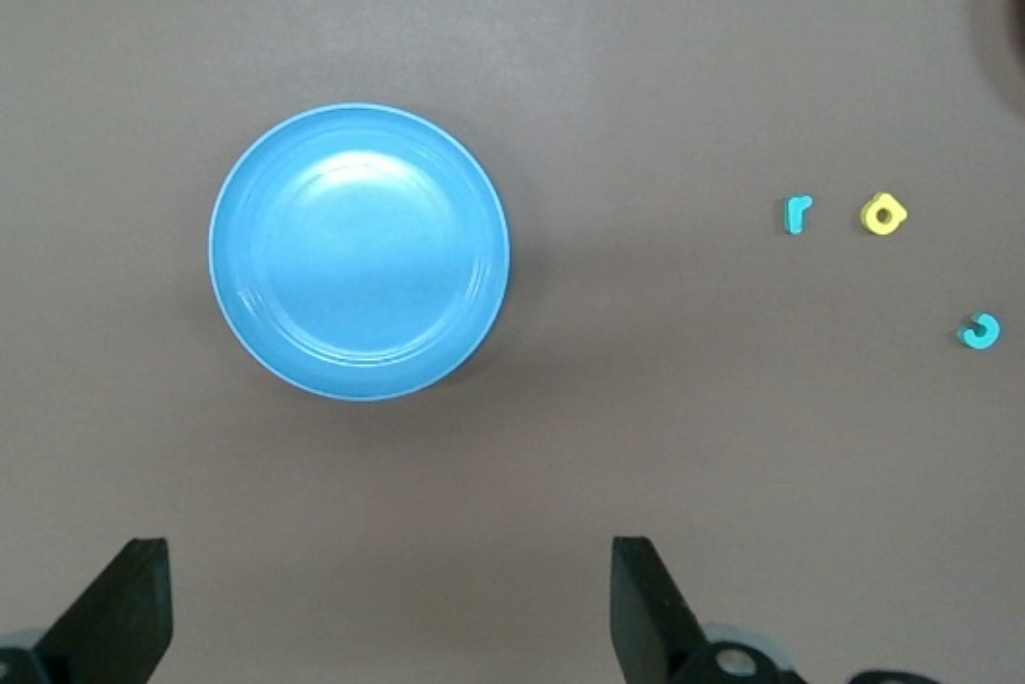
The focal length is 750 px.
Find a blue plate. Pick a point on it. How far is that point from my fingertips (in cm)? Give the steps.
Where the fingertips would meet: pixel (392, 553), depth: about 16.4 cm
Blue plate: pixel (359, 227), depth: about 51.3 cm
Forward = object depth - fingertip depth = 51.3 - 16.4 = 34.9 cm
Right of the fingertips: about -4.5 cm
Down from the fingertips: about -9.1 cm
Straight-line distance = sqrt(forward^2 + right^2 + down^2) = sqrt(34.9^2 + (-4.5)^2 + (-9.1)^2) = 36.3 cm
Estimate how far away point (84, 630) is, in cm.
11.5
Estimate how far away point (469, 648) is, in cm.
57.5
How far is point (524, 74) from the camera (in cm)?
50.2
